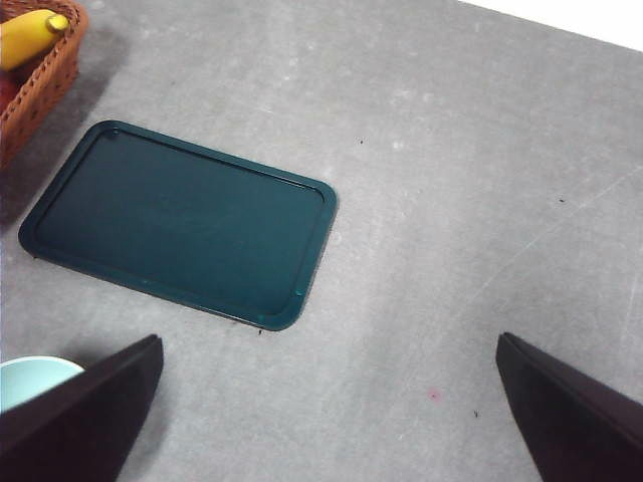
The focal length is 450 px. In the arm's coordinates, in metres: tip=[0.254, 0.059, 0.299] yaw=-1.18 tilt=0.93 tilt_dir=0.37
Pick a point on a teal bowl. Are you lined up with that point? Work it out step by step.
Teal bowl: at (27, 377)
Spot straight below the gripper: (316, 462)
Gap right in the image ≈ -0.214 m
Gap up in the image ≈ 0.048 m
Image right, in the arm's axes = (cos(yaw), sin(yaw)) = (cos(-1.18), sin(-1.18)) = (0.381, -0.925)
Image up, in the arm's axes = (-sin(yaw), cos(yaw)) = (0.925, 0.381)
Move = gap right * image right + gap up * image up = -0.214 * (0.381, -0.925) + 0.048 * (0.925, 0.381) = (-0.037, 0.216) m
Target = tip + move = (0.254, 0.059) + (-0.037, 0.216) = (0.217, 0.275) m
Distance to move = sqrt((-0.037)^2 + 0.216^2) = 0.219 m
Lined up (within 0.02 m)? 0.219 >= 0.02, so no
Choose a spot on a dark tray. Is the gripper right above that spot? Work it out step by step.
Dark tray: at (191, 225)
Spot straight below the gripper: (316, 462)
Gap right in the image ≈ -0.125 m
Gap up in the image ≈ 0.201 m
Image right, in the arm's axes = (cos(yaw), sin(yaw)) = (cos(-1.18), sin(-1.18)) = (0.381, -0.925)
Image up, in the arm's axes = (-sin(yaw), cos(yaw)) = (0.925, 0.381)
Move = gap right * image right + gap up * image up = -0.125 * (0.381, -0.925) + 0.201 * (0.925, 0.381) = (0.138, 0.192) m
Target = tip + move = (0.254, 0.059) + (0.138, 0.192) = (0.392, 0.251) m
Distance to move = sqrt(0.138^2 + 0.192^2) = 0.236 m
Lined up (within 0.02 m)? 0.236 >= 0.02, so no
